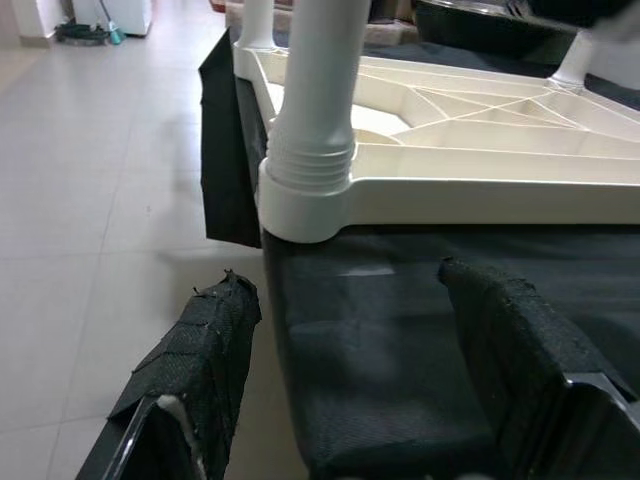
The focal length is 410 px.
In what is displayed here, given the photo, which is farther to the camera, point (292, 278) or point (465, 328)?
point (292, 278)

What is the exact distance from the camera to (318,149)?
0.190 metres

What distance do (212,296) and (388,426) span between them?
0.081 meters

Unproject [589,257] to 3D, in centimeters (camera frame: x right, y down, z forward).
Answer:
(15.5, 1.1, 23.2)

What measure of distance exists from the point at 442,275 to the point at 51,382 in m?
0.981

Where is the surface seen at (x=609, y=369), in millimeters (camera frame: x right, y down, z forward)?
(43, 20, 61)

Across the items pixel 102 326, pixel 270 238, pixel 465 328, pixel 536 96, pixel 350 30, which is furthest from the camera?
pixel 102 326

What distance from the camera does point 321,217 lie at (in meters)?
0.209

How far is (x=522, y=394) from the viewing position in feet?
0.221

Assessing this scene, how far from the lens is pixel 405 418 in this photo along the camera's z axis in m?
0.135

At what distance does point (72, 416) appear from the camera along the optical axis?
793mm

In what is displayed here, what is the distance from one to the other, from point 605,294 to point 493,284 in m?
0.168

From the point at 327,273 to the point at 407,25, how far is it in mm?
1028

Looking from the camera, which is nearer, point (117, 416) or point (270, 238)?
point (117, 416)

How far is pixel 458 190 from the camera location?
0.715 feet

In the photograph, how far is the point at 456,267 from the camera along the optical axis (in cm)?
10.1

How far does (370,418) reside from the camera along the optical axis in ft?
0.440

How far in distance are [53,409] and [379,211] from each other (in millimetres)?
881

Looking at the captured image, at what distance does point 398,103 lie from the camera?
0.402 m

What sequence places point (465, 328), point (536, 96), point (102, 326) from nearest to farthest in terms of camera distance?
point (465, 328)
point (536, 96)
point (102, 326)

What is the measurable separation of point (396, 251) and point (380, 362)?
73 millimetres

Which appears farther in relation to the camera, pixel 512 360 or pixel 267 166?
pixel 267 166

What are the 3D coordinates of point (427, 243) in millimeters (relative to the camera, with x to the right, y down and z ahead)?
(58, 3, 221)
